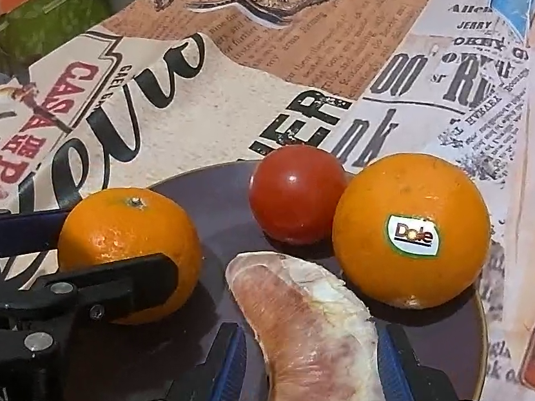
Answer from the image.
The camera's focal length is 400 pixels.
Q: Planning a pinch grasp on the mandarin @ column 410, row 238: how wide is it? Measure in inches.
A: 2.5
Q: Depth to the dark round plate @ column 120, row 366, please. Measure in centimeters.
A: 15.3
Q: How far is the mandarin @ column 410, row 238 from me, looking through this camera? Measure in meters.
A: 0.138
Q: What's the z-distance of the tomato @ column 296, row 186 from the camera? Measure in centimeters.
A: 17.6
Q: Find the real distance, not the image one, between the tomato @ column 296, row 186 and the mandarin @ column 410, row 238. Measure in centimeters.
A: 6.1
